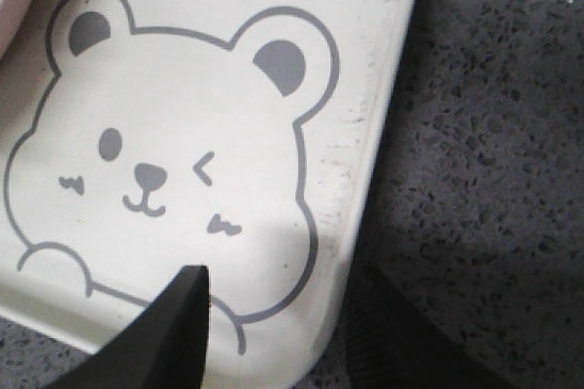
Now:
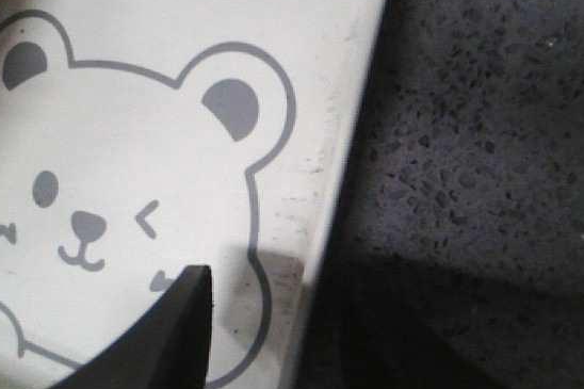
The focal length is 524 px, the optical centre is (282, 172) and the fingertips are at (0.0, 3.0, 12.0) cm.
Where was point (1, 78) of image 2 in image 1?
[68, 45]
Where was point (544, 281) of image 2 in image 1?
[563, 213]
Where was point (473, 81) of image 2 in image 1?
[501, 36]
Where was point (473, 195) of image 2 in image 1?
[500, 138]
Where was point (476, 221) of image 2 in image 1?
[503, 161]
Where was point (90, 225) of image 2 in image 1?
[151, 176]
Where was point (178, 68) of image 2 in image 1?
[231, 32]
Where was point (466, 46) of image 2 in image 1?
[494, 5]
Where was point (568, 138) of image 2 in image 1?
out of view
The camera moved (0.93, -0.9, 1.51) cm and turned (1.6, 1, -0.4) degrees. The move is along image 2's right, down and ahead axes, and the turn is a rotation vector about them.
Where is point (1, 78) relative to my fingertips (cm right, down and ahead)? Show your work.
In image 1: (68, 45)
Lens distortion: small
With the camera's turn undone = (68, 45) rotated by (-1.6, -1, 0.4) degrees = (60, 58)
Disparity in x = 60 - 1 = 59 px
Pixels from centre = 60 - 282 = -222 px
Depth = (focal length * move right - pixels from centre * move ahead) / disparity = (524 * 0.93 - (-222) * 1.51) / 59 = (487.32 - (-335.22)) / 59 = 822.54 / 59 = 13.9 cm
Right of the camera = (x - centre x) * depth / focal length = (1 - 282) * 13.9 / 524 = -7.5 cm
Down from the camera = (y - centre y) * depth / focal length = (78 - 172) * 13.9 / 524 = -2.5 cm
Offset = (right, down, depth) - fingertips = (-7.5, -2.5, 13.9) - (0.0, 3.0, 12.0) = (-7.5, -5.5, 1.9) cm
Between the fingers? no
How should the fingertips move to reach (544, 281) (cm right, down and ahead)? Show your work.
In image 1: (563, 213)
Lens distortion: small
With the camera's turn undone = (563, 213) rotated by (-1.6, -1, 0.4) degrees = (552, 229)
Disparity in y = 229 - 281 = -52 px
Pixels from centre = 229 - 172 = 57 px
Depth = (focal length * move down - pixels from centre * move ahead) / disparity = (524 * (-0.9) - 57 * 1.51) / (-52) = (-471.6 - 86.07) / (-52) = -557.67 / (-52) = 10.7 cm
Right of the camera = (x - centre x) * depth / focal length = (544 - 282) * 10.7 / 524 = 5.3 cm
Down from the camera = (y - centre y) * depth / focal length = (281 - 172) * 10.7 / 524 = 2.2 cm
Offset = (right, down, depth) - fingertips = (5.3, 2.2, 10.7) - (0.0, 3.0, 12.0) = (5.3, -0.8, -1.3) cm
Between the fingers? no
